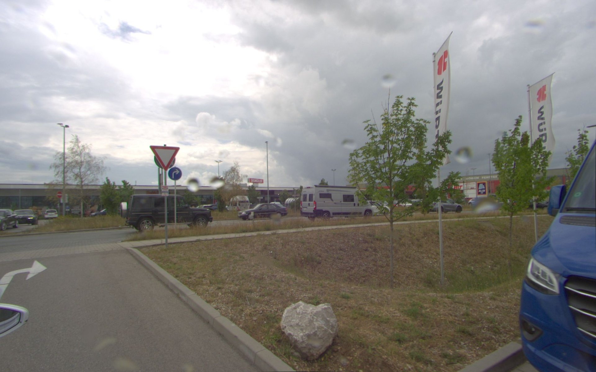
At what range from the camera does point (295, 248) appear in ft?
33.2

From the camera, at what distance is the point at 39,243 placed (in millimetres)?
12035

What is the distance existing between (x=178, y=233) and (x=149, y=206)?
469 centimetres

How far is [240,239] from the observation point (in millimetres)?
10396

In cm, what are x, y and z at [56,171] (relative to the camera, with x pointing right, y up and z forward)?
(-2265, 181, 2856)

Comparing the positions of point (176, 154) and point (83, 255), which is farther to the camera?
point (176, 154)

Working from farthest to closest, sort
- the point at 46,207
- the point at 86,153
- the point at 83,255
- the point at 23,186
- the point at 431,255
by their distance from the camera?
1. the point at 46,207
2. the point at 23,186
3. the point at 86,153
4. the point at 431,255
5. the point at 83,255

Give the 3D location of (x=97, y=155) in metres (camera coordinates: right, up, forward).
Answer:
(-20.14, 3.46, 30.50)

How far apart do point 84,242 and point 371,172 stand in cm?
1145

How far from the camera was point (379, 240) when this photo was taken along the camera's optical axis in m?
12.0

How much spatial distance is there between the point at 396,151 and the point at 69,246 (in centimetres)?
1147

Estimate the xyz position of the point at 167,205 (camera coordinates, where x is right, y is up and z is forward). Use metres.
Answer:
(-7.57, -0.78, 17.66)

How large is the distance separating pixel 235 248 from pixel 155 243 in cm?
324

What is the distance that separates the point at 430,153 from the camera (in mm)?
8116

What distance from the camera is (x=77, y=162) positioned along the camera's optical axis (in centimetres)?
2835

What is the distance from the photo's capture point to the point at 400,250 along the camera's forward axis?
480 inches

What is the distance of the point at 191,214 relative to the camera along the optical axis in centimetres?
1710

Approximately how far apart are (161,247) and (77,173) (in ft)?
85.6

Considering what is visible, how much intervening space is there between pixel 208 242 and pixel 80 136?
27.6 metres

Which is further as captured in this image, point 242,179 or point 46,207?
point 46,207

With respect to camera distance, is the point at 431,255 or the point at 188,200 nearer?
the point at 431,255

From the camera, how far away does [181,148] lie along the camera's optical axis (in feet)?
30.3

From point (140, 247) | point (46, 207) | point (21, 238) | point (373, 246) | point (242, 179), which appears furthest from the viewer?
point (46, 207)
